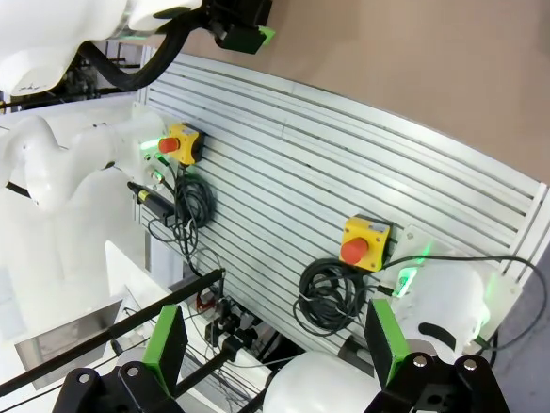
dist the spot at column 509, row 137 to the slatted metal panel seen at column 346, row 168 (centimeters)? Approx. 32.3 centimeters.
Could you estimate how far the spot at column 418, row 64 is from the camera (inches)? Approx. 14.5 inches.
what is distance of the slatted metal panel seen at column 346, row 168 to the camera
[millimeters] Approx. 618 millimeters.
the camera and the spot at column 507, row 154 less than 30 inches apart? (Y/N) Y.
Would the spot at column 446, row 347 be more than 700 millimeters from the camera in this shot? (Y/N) N.
